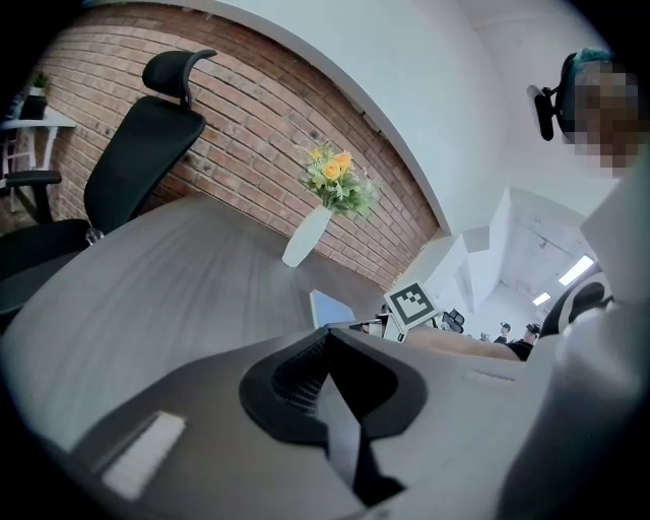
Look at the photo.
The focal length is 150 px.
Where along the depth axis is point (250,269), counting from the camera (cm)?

32.9 cm.

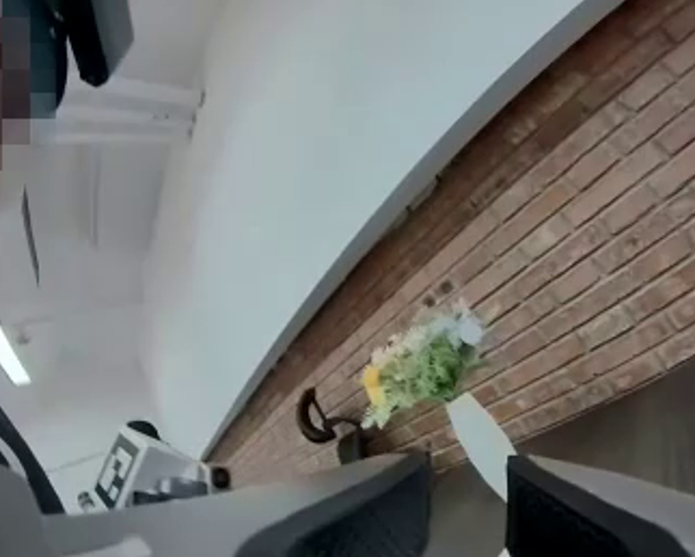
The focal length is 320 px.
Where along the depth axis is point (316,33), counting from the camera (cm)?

93.0 cm.

